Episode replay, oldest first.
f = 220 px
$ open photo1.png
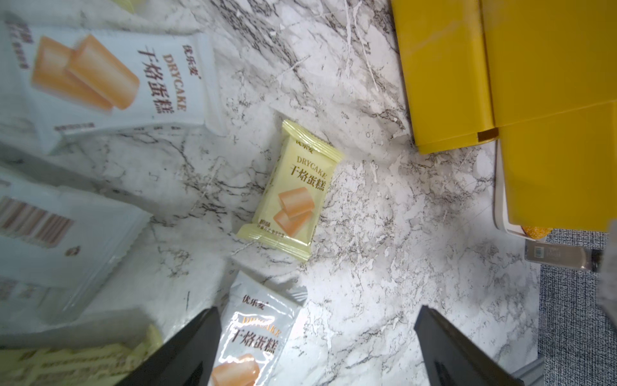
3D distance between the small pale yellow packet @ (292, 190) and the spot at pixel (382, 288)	13.9cm
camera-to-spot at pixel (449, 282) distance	28.9cm
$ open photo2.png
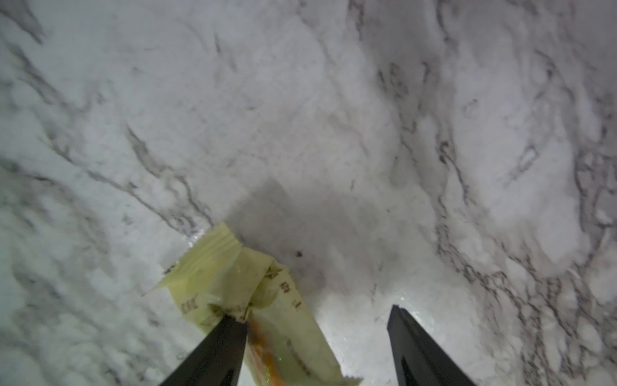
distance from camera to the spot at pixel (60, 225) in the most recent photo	8.8cm
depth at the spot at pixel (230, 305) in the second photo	7.3cm
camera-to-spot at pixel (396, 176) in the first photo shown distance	22.9cm
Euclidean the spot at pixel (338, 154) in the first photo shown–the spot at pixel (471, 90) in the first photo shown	12.7cm
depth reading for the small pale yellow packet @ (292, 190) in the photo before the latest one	14.5cm
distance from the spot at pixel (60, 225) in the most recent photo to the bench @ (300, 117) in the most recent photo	10.7cm
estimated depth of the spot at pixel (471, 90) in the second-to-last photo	18.2cm
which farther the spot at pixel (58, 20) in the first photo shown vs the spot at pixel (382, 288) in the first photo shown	The spot at pixel (382, 288) in the first photo shown
